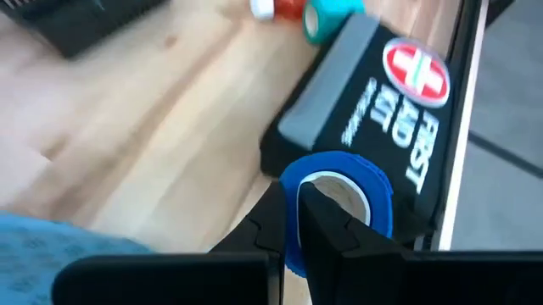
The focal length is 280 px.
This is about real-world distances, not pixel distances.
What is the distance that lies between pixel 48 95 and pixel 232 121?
0.515ft

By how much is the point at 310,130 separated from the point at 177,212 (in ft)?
0.382

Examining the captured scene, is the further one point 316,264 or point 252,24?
point 252,24

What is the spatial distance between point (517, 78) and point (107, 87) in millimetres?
2284

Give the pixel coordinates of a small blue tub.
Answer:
(334, 199)

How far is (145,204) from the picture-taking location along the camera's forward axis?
208mm

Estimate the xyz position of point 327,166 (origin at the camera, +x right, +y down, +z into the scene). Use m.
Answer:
(0.022, 0.006, 0.108)

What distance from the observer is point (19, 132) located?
21.6 centimetres

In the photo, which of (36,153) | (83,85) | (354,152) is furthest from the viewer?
(83,85)

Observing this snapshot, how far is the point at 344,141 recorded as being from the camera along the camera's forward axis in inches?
7.22

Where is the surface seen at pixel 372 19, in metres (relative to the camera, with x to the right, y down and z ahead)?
(0.093, -0.120, 0.251)

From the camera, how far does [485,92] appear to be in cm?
161.6

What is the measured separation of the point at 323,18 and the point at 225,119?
0.145 metres

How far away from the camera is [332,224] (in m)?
0.071

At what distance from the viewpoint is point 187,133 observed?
0.787 ft

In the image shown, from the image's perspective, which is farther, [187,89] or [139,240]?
[187,89]

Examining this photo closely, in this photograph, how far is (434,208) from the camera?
7.25 inches

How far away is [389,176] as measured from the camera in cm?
17.9
